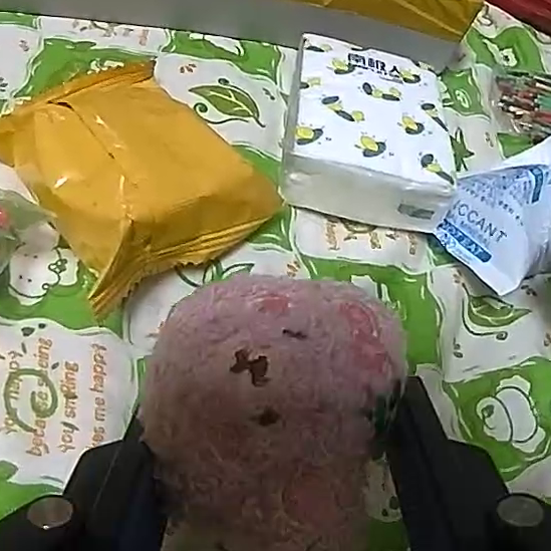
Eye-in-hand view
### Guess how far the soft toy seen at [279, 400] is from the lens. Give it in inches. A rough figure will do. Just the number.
4

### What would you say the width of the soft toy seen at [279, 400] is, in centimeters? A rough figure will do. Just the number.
4

